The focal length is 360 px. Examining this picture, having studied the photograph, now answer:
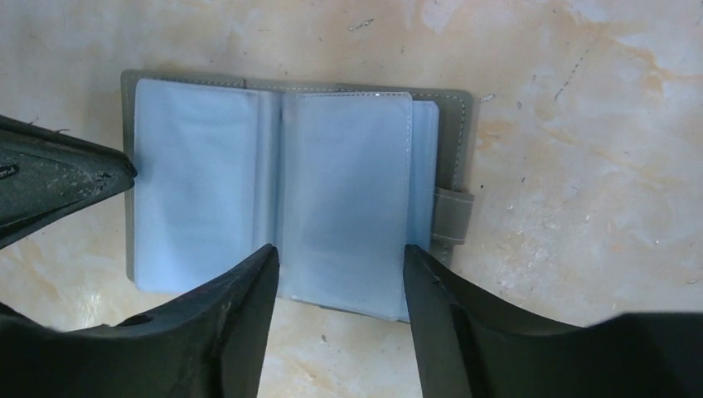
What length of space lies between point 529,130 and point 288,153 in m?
0.101

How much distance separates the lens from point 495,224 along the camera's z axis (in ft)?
0.503

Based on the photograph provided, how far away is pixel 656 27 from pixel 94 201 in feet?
0.737

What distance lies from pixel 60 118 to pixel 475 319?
9.23 inches

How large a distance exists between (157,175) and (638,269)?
8.36 inches

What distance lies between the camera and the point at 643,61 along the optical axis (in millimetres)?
134

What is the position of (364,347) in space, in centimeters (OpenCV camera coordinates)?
(0.6, 7.1, 17.5)

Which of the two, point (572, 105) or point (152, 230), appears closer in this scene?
point (572, 105)

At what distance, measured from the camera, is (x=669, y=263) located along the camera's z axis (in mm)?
141

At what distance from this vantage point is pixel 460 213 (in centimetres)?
15.5

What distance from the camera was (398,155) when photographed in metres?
0.143

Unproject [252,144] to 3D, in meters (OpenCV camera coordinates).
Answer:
(-0.043, -0.025, 0.156)

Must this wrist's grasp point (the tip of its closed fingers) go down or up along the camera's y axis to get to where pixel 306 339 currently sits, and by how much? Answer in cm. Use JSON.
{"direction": "down", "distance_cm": 4.9}

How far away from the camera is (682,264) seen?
0.140m

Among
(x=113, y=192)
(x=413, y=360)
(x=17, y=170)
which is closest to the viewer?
(x=17, y=170)

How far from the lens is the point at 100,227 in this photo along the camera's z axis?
0.659 feet

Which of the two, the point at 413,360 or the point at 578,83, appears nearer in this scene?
the point at 578,83

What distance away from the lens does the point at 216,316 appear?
0.085 meters

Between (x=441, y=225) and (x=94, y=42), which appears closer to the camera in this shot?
(x=441, y=225)

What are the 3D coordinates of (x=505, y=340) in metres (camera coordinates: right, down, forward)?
(0.026, 0.024, 0.061)

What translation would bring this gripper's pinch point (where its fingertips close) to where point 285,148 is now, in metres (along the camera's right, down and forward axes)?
(-0.025, -0.044, 0.007)

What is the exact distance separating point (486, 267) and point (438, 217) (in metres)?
0.030

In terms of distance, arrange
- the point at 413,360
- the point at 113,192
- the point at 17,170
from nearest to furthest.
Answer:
the point at 17,170 < the point at 113,192 < the point at 413,360

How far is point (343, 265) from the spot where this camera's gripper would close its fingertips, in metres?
0.011

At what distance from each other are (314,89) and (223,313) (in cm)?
10.9

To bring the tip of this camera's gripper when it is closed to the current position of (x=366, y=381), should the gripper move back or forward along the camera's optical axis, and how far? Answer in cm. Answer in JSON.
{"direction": "forward", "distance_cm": 2.8}

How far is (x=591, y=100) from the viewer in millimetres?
139
